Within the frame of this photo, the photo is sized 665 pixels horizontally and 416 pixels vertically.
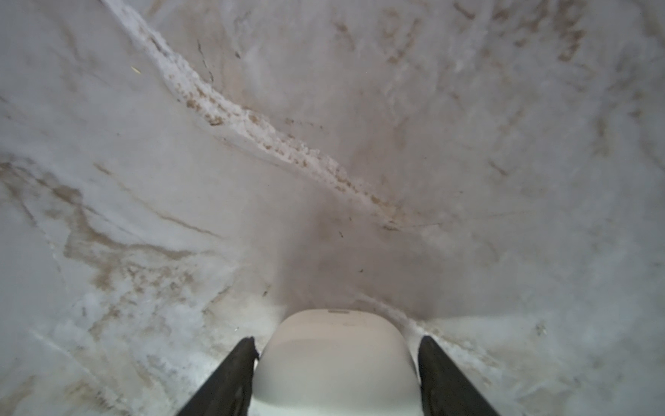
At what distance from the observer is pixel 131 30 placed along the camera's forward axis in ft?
0.333

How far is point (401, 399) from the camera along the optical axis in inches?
3.30

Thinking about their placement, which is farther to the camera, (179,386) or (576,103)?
(179,386)

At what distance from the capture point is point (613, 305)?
0.323 feet

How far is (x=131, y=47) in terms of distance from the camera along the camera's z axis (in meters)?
0.102

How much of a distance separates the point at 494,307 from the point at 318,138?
0.097 metres

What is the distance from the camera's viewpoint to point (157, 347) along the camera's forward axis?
12.1cm

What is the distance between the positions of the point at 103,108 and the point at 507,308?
0.605ft

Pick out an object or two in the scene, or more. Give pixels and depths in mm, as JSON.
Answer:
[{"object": "white charging case", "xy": [335, 382], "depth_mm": 84}]

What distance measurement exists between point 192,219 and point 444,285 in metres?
0.109

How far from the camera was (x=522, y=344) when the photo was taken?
10.4 cm

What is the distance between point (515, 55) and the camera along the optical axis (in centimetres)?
9.0

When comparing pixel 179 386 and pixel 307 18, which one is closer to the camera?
pixel 307 18

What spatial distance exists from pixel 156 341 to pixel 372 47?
0.500 feet

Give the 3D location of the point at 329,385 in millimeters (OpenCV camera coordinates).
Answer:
(-1, 55, 84)

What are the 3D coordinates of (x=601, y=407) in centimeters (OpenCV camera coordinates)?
(11.4, 7.9, 10.5)

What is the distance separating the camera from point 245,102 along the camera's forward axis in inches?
3.99
